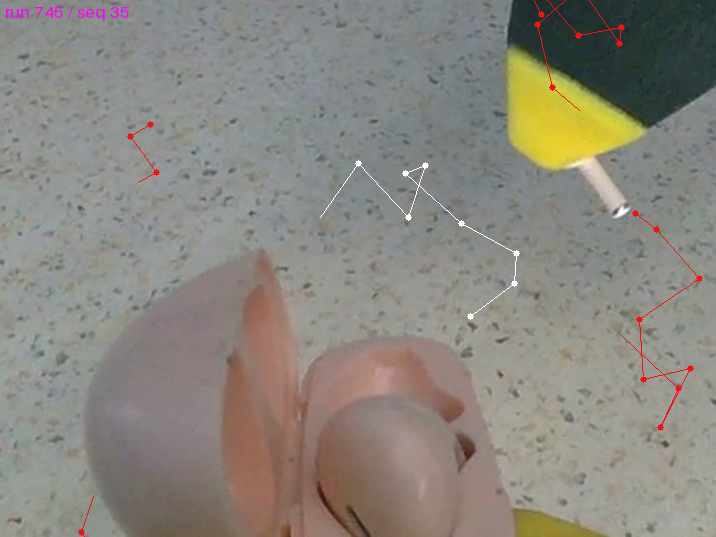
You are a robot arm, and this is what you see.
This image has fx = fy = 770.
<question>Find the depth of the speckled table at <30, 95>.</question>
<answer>0.302 m</answer>
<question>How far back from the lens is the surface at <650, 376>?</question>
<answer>0.222 m</answer>
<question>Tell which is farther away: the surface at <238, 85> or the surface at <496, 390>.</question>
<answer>the surface at <238, 85></answer>
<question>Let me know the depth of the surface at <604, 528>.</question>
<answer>0.194 m</answer>
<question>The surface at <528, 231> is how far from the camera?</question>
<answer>0.258 m</answer>
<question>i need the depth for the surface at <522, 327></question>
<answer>0.233 m</answer>
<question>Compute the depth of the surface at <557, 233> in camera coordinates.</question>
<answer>0.257 m</answer>
